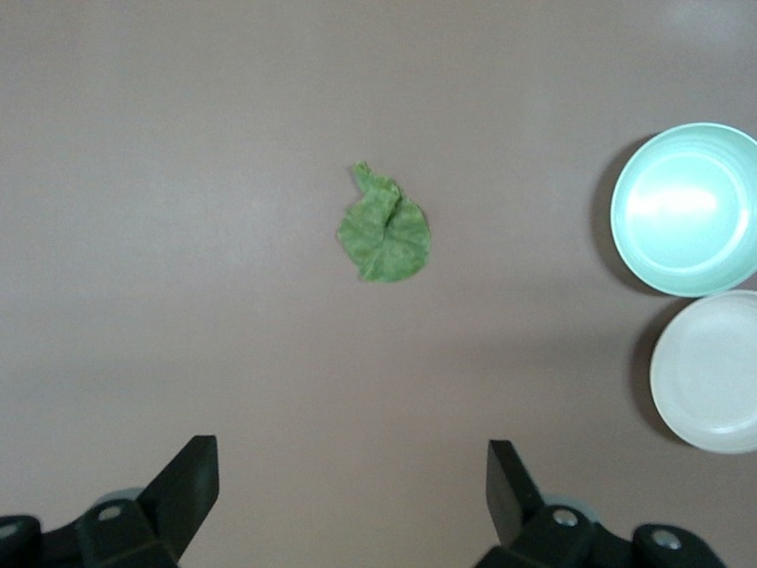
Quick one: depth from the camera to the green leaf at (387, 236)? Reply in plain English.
From the lens, the green leaf at (387, 236) is about 0.553m away.
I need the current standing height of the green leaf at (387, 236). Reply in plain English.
The green leaf at (387, 236) stands 0.018m high.
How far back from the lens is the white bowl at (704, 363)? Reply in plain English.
The white bowl at (704, 363) sits 0.562m from the camera.
